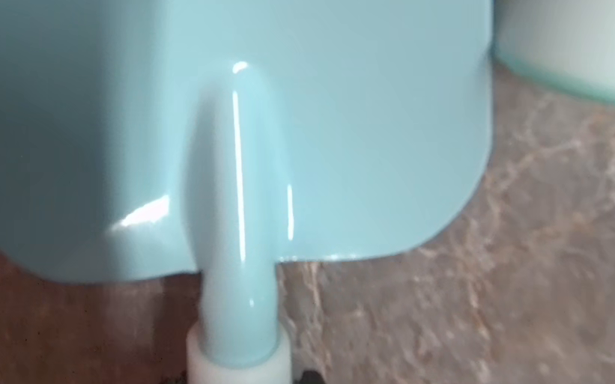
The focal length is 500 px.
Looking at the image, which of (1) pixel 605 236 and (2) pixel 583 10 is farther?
(1) pixel 605 236

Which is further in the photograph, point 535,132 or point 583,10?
point 535,132

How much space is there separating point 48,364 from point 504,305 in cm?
9.8

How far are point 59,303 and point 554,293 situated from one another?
0.098 meters

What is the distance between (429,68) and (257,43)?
0.087ft

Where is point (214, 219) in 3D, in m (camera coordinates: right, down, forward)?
(-0.015, 0.004, 0.081)

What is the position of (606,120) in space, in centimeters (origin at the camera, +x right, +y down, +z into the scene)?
(4.7, -1.2, 8.7)

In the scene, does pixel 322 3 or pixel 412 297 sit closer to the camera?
pixel 322 3

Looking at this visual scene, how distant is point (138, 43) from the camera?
7.5 cm

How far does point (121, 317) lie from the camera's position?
10.9 centimetres

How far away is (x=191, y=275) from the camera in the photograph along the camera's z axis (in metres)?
0.103

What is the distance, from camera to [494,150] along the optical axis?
9.0 centimetres

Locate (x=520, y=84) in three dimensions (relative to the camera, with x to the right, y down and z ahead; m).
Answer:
(0.034, -0.017, 0.085)

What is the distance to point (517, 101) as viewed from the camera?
86 millimetres

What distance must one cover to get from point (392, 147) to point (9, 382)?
10.5 cm

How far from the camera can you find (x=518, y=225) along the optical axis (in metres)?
0.096

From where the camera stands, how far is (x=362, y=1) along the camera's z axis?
76 mm

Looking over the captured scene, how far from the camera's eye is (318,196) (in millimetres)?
83

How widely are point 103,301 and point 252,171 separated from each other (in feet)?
0.167

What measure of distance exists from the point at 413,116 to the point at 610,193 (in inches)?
1.47

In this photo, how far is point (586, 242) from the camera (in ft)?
0.317
